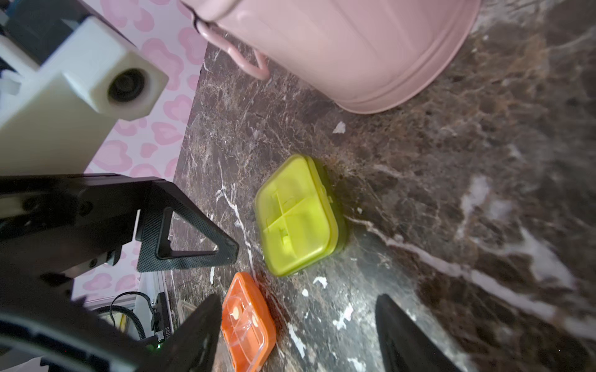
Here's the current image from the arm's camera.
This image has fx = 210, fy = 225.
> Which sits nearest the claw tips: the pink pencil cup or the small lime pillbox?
the small lime pillbox
